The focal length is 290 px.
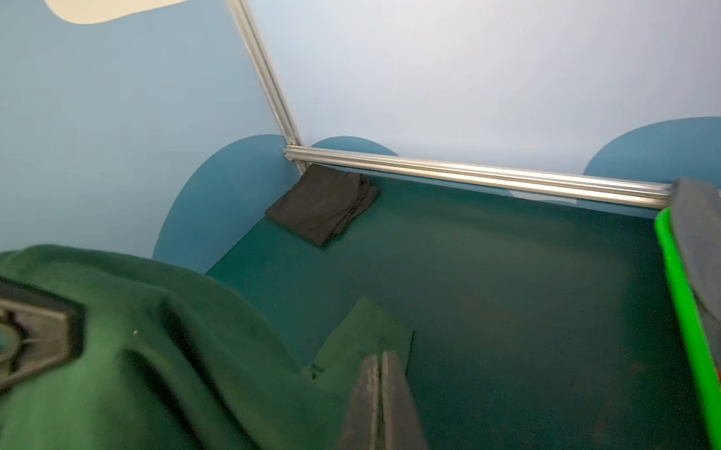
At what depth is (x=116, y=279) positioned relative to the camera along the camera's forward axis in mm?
113

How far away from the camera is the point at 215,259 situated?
0.804 metres

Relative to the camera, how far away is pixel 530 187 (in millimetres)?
566

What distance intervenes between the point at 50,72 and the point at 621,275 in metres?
1.011

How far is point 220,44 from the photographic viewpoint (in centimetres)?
70.7

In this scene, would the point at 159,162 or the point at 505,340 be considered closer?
the point at 505,340

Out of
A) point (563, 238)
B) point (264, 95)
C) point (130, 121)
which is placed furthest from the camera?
point (264, 95)

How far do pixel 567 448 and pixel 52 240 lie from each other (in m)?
0.867

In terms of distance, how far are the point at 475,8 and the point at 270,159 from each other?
650 mm

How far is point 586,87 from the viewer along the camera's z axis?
0.451 metres

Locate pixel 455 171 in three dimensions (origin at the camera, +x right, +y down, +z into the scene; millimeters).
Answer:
(215, -115, 646)

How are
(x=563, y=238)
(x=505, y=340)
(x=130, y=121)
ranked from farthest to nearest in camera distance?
(x=130, y=121)
(x=563, y=238)
(x=505, y=340)

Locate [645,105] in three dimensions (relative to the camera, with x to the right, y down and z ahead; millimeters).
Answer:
(439, -172, 425)

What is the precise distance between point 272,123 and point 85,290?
0.850 metres

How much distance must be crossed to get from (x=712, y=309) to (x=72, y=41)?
3.365 ft

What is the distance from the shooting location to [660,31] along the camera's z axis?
0.367 metres

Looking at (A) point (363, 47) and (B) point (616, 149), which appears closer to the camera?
(B) point (616, 149)

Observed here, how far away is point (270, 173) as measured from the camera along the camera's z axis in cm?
90.0

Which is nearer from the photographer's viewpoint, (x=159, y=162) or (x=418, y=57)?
(x=418, y=57)

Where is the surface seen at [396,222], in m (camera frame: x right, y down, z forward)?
(0.088, -0.007, 0.698)

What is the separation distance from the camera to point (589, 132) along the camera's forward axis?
0.487 meters

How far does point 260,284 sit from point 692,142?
0.811m

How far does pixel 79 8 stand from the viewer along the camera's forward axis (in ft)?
1.673
